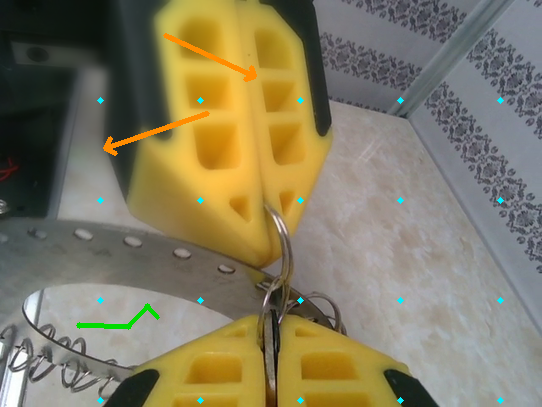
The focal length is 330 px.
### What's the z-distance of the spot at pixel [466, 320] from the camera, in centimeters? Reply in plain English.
49.6 centimeters or so.

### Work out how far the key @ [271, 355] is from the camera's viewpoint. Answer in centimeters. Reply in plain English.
Its depth is about 7.2 centimeters.

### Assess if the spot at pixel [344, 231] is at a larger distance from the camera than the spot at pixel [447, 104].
No.

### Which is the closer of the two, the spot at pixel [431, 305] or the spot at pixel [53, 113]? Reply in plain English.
The spot at pixel [53, 113] is closest.

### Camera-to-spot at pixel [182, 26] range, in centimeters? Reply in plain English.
Looks like 7.0 centimeters.

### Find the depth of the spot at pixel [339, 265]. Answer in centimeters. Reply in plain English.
The depth is 46.2 centimeters.

